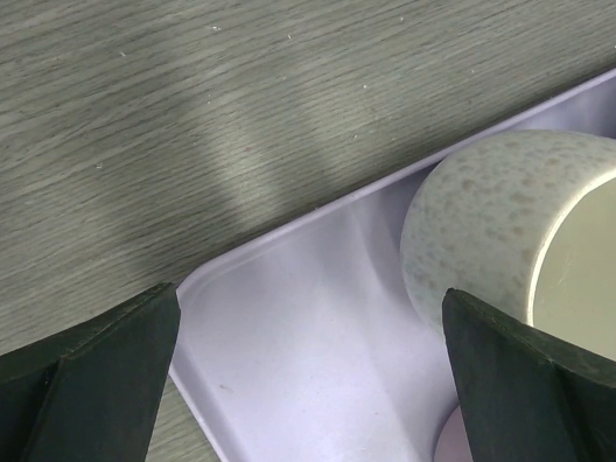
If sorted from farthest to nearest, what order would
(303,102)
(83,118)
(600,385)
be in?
(303,102) > (83,118) > (600,385)

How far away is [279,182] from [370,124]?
0.05m

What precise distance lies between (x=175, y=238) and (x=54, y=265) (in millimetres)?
46

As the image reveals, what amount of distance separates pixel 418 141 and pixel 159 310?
0.14 meters

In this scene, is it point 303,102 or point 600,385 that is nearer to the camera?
point 600,385

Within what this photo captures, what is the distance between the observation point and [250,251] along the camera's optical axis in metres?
0.19

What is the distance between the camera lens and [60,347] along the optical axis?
0.09 meters

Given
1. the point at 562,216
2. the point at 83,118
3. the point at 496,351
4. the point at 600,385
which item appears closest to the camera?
the point at 600,385

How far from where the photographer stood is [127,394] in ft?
0.36

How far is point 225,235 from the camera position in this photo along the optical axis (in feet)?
0.63

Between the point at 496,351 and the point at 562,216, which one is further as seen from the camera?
the point at 562,216

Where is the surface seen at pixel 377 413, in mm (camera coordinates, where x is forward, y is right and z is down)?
(225, 35, 91)

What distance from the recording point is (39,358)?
0.08 m

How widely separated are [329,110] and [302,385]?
0.410 feet

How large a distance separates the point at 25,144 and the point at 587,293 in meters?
0.23

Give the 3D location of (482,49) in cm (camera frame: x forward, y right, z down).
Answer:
(20.8, 8.0, -8.3)

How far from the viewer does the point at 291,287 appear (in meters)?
0.20

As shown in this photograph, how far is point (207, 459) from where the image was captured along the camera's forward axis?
0.21 m

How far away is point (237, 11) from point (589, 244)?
172mm

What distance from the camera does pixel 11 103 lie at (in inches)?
6.46

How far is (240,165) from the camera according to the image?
0.19 metres

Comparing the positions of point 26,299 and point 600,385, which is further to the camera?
point 26,299

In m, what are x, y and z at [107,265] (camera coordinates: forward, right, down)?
(0.181, -0.079, 0.014)
